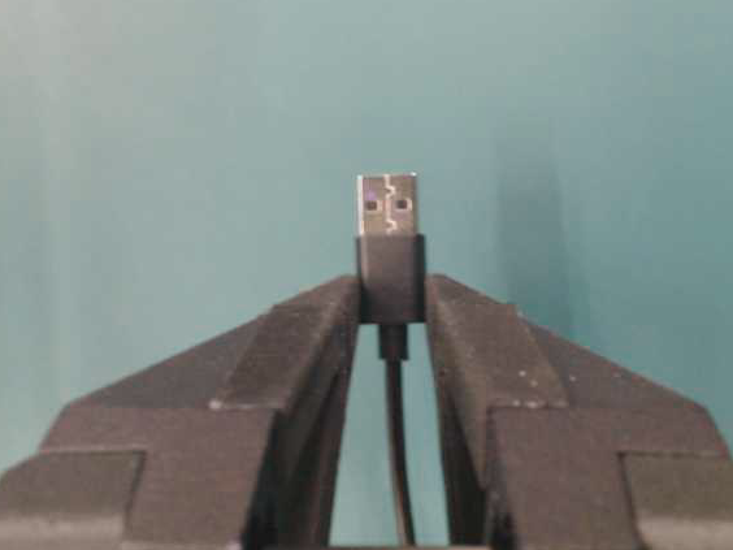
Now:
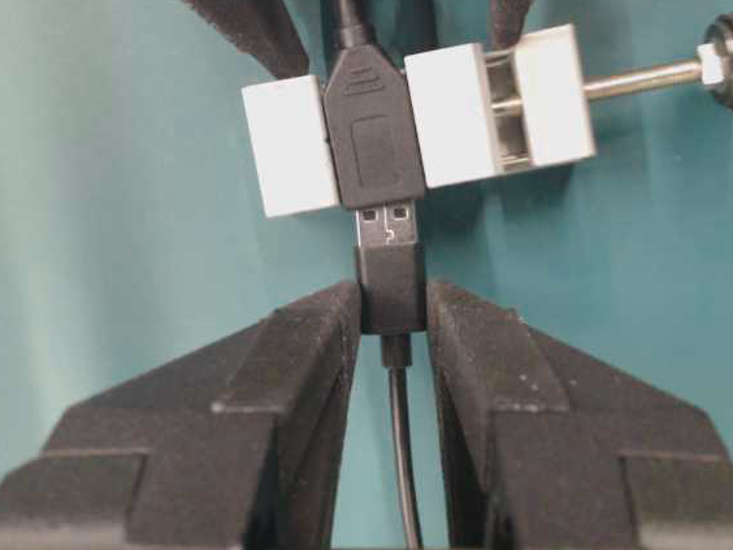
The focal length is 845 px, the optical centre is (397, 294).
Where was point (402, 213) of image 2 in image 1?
moved
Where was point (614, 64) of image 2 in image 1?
out of view
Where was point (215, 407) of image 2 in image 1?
on the gripper
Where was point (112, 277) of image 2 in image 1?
out of view
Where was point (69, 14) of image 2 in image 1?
out of view
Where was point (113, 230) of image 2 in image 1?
out of view
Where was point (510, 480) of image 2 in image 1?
on the gripper
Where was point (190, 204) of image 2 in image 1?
out of view
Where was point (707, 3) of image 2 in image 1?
out of view
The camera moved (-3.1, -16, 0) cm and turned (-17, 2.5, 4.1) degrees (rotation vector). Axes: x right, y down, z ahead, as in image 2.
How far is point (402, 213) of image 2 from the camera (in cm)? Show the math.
Same point in image 1: it moved, so can't triangulate
Depth ≈ 17.0 cm
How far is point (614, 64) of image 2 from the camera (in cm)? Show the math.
Same point in image 1: out of view, so can't triangulate
Depth ≈ 17.2 cm
